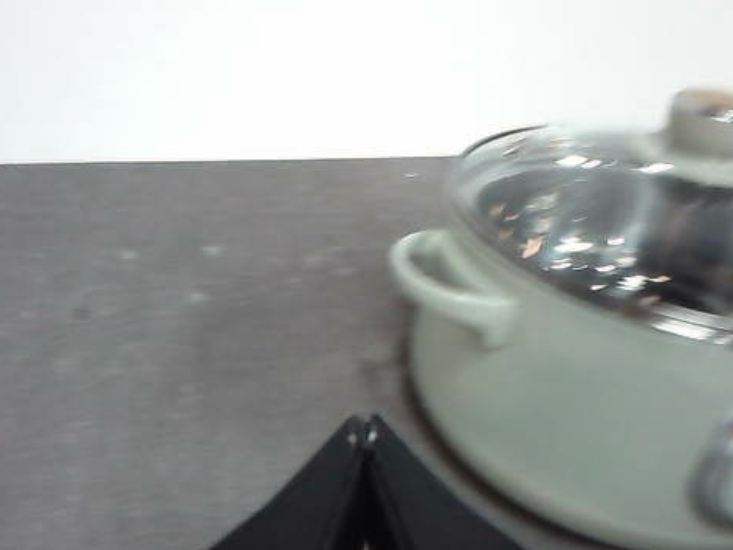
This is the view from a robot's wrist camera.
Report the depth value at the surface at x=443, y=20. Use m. 0.731 m
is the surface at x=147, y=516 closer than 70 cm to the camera yep
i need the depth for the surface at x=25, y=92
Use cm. 65.3 cm
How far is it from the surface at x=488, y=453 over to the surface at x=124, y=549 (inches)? 6.9 in
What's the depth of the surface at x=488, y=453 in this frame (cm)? 34.1 cm
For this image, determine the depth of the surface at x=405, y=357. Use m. 0.465 m
